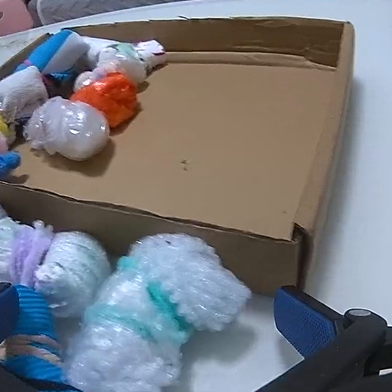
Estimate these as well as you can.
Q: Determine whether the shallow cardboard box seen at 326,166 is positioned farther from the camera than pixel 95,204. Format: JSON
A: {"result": false}
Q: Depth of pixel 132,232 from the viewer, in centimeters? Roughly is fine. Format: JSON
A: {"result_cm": 18}
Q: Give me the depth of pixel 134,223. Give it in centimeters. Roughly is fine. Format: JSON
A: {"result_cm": 18}
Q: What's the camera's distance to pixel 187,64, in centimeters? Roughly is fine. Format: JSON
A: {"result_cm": 37}
